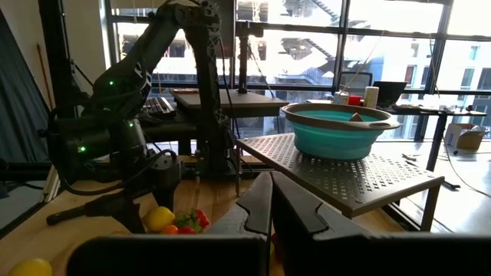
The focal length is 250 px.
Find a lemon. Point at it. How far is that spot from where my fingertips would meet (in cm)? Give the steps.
Where the fingertips would meet: at (274, 179), depth ≈ 10.9 cm
Lemon: at (159, 218), depth ≈ 42.0 cm
Forward = object depth - fingertip depth = 42.0 - 10.9 = 31.1 cm
Right of the fingertips ≈ -16.6 cm
Down from the fingertips ≈ 11.9 cm
Straight-line distance = √(forward² + right² + down²) = √(31.1² + (-16.6)² + 11.9²) = 37.2 cm
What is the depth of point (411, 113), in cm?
233.4
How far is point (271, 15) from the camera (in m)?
3.217
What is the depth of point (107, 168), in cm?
66.4
